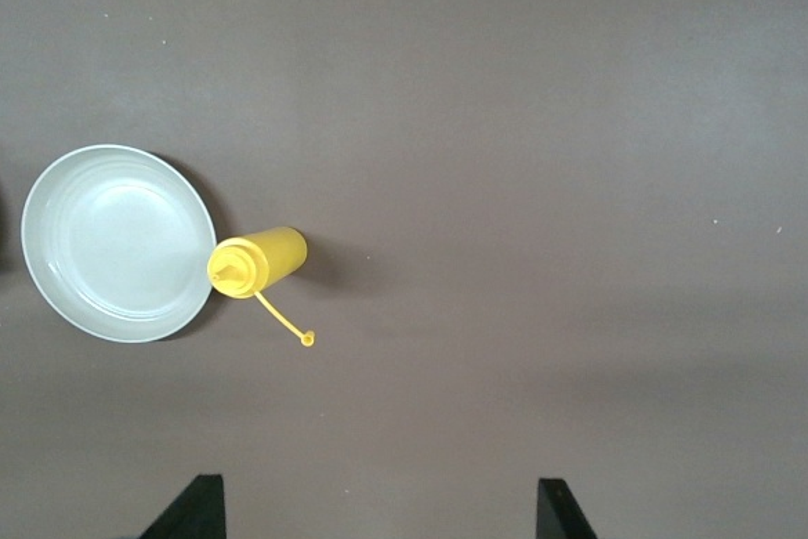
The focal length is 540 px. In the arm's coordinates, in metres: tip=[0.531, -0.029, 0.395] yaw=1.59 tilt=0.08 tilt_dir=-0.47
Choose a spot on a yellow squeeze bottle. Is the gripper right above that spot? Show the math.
Yellow squeeze bottle: pixel (253, 261)
Going straight down, the gripper lands at: (420, 283)
Offset right in the picture ≈ -0.122 m
Offset up in the picture ≈ 0.041 m
Picture right, in the arm's axes = (cos(yaw), sin(yaw)) = (cos(1.59), sin(1.59)) = (-0.019, 1.000)
Picture up, in the arm's axes = (-sin(yaw), cos(yaw)) = (-1.000, -0.019)
Move = offset right × picture right + offset up × picture up = -0.122 × (-0.019, 1.000) + 0.041 × (-1.000, -0.019) = (-0.039, -0.123) m
Goal = tip + move = (0.531, -0.029) + (-0.039, -0.123) = (0.492, -0.152) m
Length of the move = √((-0.039)² + (-0.123)²) = 0.129 m
Lined up (within 0.02 m)? 0.129 ≥ 0.02, so no
